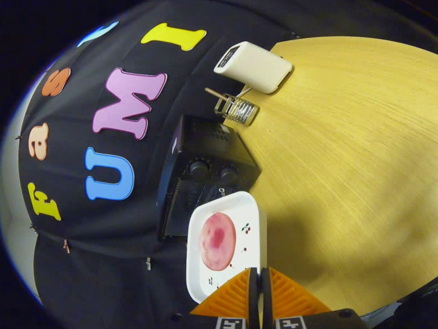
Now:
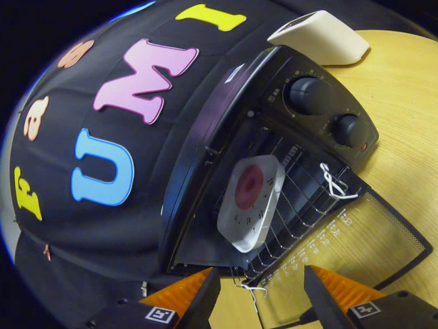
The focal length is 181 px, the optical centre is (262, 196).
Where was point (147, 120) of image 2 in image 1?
[138, 137]
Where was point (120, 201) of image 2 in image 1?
[125, 196]
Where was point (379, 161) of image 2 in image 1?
[261, 180]
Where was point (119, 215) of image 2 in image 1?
[125, 207]
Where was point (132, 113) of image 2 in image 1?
[125, 132]
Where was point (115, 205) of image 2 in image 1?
[122, 199]
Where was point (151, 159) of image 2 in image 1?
[145, 163]
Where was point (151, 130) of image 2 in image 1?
[142, 143]
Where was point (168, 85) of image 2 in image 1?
[148, 108]
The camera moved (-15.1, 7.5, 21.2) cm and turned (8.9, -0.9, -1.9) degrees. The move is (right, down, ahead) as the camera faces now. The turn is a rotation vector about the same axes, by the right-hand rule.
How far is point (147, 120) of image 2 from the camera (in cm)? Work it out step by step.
In image 1: (138, 137)
Lens distortion: too large to triangulate
Depth by eye ~ 48.3 cm
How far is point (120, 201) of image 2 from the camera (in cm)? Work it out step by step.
In image 1: (125, 196)
Lens distortion: too large to triangulate
Depth by eye ~ 57.7 cm
